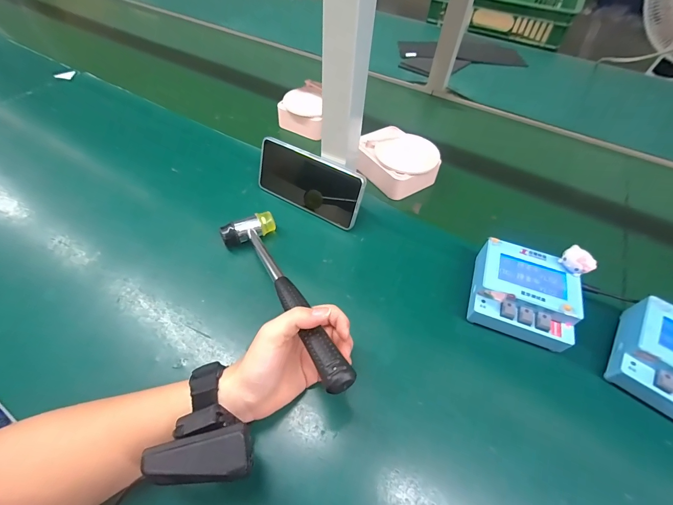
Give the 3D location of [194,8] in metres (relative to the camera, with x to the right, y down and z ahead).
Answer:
(-0.612, -1.052, 1.357)

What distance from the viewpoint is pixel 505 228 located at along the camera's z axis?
468 mm

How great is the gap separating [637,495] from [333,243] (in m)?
0.379

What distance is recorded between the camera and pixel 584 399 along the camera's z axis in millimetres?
307

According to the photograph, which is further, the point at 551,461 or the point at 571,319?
the point at 571,319

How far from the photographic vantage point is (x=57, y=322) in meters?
0.358

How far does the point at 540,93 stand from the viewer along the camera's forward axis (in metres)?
0.747

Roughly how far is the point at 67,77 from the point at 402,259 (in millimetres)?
824

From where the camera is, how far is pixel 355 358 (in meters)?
0.338

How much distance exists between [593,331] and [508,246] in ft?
0.442

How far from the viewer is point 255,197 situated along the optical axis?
476mm

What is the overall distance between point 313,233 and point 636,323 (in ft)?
1.232

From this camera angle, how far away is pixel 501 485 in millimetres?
270

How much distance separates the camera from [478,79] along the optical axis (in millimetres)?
764

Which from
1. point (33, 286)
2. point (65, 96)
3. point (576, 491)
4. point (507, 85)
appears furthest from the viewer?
point (507, 85)

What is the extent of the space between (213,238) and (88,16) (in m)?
1.676

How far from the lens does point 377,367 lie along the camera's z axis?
332 millimetres

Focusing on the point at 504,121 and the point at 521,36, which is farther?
the point at 521,36

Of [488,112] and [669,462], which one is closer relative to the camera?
[669,462]

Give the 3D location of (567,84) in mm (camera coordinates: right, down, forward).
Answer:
(586, -426, 797)

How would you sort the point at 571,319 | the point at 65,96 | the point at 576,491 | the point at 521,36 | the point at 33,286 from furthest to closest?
the point at 521,36, the point at 65,96, the point at 33,286, the point at 571,319, the point at 576,491

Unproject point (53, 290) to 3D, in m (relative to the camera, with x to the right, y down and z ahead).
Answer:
(-0.336, 0.046, 0.374)

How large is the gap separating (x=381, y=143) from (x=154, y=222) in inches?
14.32
